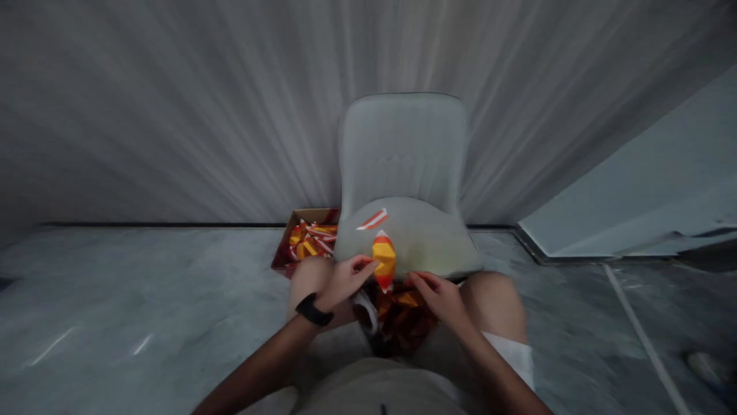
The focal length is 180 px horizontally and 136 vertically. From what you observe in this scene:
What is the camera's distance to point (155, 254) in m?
1.25

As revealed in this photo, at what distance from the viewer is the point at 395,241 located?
23.19 inches

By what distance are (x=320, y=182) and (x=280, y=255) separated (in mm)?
463

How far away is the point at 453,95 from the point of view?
51.5 centimetres

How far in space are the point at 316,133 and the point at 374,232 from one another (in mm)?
507

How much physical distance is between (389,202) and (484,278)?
43.6 centimetres

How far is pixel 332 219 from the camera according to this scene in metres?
1.03

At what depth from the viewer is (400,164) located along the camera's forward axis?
0.64m

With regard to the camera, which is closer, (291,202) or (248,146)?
(248,146)

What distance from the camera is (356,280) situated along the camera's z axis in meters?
0.35

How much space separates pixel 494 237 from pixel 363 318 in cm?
98.6

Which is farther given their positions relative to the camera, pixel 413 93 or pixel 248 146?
pixel 248 146

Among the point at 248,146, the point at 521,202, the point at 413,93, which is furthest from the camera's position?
the point at 521,202

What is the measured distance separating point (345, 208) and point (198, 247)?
128.3 cm

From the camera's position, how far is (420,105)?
0.52 metres

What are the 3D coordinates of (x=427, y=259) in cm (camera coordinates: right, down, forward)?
(18.6, 20.6, 54.3)

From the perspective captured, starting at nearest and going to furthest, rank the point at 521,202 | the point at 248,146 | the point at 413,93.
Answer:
the point at 413,93 → the point at 248,146 → the point at 521,202

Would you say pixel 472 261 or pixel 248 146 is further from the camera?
pixel 248 146

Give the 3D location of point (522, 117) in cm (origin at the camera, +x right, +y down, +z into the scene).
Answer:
(50.4, -38.2, 57.8)

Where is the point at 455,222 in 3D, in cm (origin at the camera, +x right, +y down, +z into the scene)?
(32.6, 7.1, 66.0)

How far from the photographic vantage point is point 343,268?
354mm

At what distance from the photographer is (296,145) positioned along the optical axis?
683 mm

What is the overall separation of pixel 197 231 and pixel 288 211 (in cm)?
92.6
